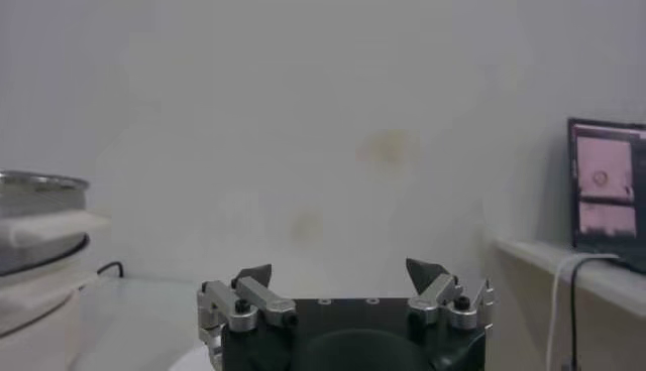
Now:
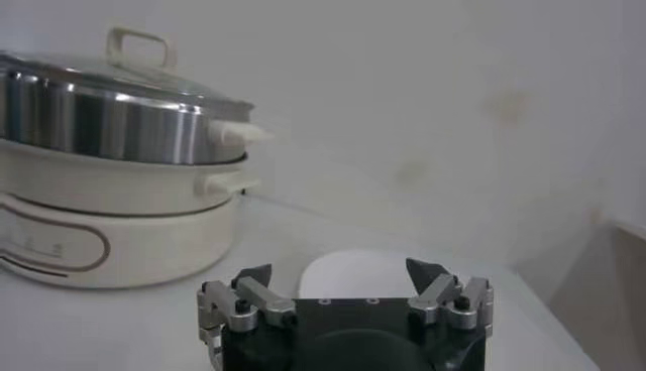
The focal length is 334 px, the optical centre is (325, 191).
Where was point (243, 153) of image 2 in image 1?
[81, 241]
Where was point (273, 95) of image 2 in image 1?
[147, 160]
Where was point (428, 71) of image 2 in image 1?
[304, 120]
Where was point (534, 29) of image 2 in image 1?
[393, 75]
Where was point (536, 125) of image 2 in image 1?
[413, 161]
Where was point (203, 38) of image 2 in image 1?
[58, 107]
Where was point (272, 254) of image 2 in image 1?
[141, 350]
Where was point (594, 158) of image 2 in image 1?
[467, 185]
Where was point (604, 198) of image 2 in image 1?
[483, 220]
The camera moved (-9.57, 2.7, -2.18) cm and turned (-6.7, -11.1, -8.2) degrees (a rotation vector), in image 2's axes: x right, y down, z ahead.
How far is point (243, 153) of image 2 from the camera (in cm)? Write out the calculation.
Match in image 1: (81, 241)
Lens distortion: small
Corrected for the turn = (81, 241) rotated by (6.7, 11.1, 8.2) degrees = (168, 171)
Parallax in x = 168 - 243 = -75 px
Pixels from centre = 168 - 325 = -157 px
Depth = (focal length × move right - pixels from centre × move ahead) / parallax = (334 × (-9.57) - (-157) × (-2.18)) / (-75) = (-3196.38 - 342.26) / (-75) = -3538.64 / (-75) = 47.2 cm
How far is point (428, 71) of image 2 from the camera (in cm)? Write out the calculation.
Match in image 1: (304, 120)
Lens distortion: small
Corrected for the turn = (304, 120) rotated by (6.7, 11.1, 8.2) degrees = (383, 79)
Parallax in x = 383 - 428 = -45 px
Pixels from centre = 383 - 325 = 58 px
Depth = (focal length × move right - pixels from centre × move ahead) / parallax = (334 × (-9.57) - 58 × (-2.18)) / (-45) = (-3196.38 - (-126.44)) / (-45) = -3069.94 / (-45) = 68.2 cm
